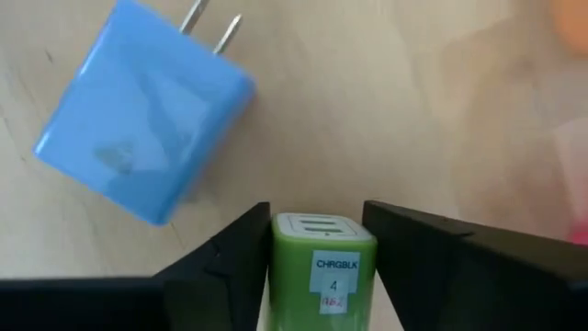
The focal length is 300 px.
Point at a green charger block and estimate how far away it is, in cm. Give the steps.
Position in the image: (323, 258)
Edge pixels: (270, 271), (373, 276)
Size in the image = √((373 - 270)² + (276 - 271)²) = 103 px
Real size ≈ 3.0 cm
Depth = focal length · real size / size in the image = 300 · 3.0 / 103 = 8.7 cm
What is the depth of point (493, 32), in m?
0.118
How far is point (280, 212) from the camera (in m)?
0.120
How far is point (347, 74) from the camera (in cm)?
11.7
